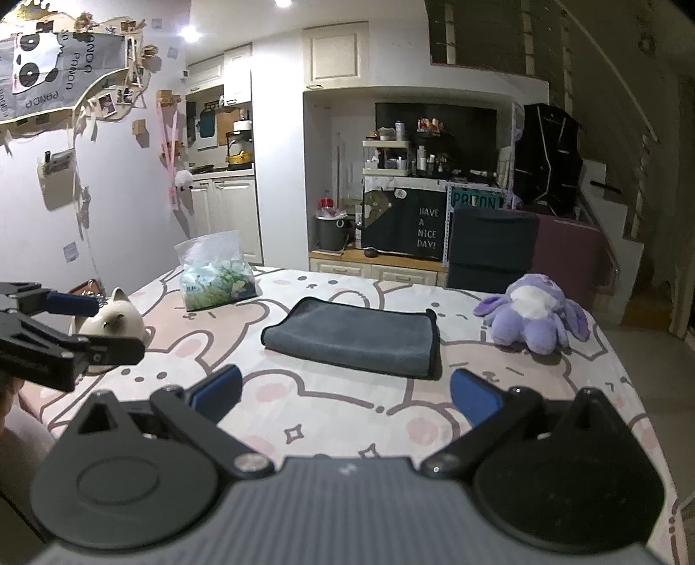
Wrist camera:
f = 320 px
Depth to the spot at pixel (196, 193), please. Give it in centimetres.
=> 263.8 cm
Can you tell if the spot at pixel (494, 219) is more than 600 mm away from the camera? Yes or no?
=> yes
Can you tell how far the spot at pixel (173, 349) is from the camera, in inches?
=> 22.1 in
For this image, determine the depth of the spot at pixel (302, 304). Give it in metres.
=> 0.688 m
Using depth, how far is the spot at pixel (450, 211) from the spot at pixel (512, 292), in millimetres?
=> 1604 mm
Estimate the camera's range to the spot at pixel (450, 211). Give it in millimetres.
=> 2101 mm
